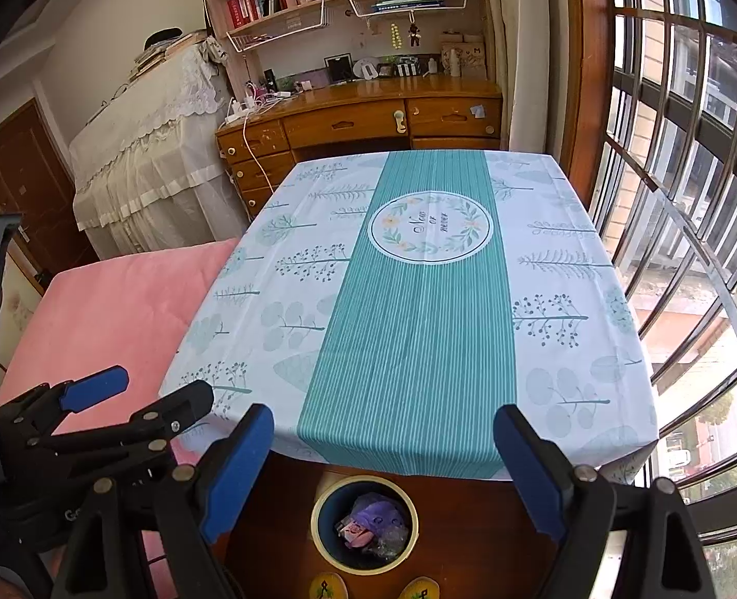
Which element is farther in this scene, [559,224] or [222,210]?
[222,210]

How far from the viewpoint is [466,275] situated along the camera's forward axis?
41.4 centimetres

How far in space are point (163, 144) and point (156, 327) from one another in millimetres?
1039

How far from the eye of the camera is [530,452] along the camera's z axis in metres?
0.081

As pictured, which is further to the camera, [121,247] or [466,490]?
[121,247]

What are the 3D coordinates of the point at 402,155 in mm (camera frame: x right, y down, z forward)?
(76, -345, 697)

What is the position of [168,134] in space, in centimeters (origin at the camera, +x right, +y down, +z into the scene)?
(-95.3, -79.7, 112.5)

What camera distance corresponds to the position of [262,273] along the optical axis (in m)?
0.499

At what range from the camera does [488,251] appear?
1.434ft

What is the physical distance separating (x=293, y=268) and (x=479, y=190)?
14.37 inches

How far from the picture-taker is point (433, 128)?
101.1cm

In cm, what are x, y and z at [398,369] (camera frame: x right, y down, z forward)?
(3.3, 7.7, 34.2)

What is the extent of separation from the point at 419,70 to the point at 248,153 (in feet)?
2.857

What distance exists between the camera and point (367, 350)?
36.5cm

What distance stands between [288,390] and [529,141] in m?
1.010

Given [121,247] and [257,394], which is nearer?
[257,394]

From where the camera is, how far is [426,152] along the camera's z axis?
690mm

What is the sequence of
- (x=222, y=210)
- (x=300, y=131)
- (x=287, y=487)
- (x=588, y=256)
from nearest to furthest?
1. (x=588, y=256)
2. (x=287, y=487)
3. (x=300, y=131)
4. (x=222, y=210)

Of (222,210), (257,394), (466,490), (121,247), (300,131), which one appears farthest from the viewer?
(121,247)

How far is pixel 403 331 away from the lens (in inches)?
14.75

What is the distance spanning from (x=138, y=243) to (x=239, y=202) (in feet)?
2.495

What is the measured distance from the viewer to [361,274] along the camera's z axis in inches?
17.75

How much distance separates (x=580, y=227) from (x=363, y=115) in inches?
35.02
